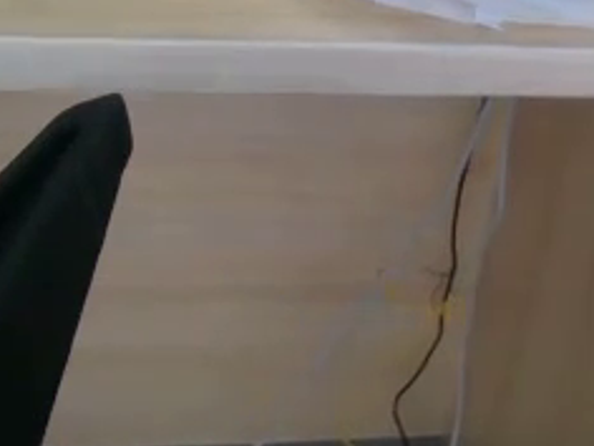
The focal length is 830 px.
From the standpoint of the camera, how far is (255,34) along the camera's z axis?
0.798 ft

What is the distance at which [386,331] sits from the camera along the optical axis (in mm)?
995

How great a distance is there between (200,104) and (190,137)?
0.127 feet

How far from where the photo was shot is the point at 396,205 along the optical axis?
856mm

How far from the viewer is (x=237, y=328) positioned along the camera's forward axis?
0.99 meters

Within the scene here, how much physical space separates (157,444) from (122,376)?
0.465ft

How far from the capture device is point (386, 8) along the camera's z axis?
0.26 metres

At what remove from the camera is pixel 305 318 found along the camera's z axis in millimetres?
982

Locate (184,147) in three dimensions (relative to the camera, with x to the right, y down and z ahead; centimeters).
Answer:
(-10.8, -7.4, 81.0)

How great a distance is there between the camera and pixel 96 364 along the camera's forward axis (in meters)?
1.04

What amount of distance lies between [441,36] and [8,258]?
0.18 metres

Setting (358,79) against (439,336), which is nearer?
(358,79)

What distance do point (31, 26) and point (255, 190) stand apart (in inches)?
23.76

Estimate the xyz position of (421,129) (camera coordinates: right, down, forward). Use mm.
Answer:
(122, -91, 789)

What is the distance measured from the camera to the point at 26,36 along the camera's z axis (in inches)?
9.46

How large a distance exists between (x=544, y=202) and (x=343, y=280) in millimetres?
299

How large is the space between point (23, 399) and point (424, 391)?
3.314 feet

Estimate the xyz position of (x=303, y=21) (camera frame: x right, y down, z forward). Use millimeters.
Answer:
(2, -62, 250)

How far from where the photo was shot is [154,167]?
82.9 centimetres
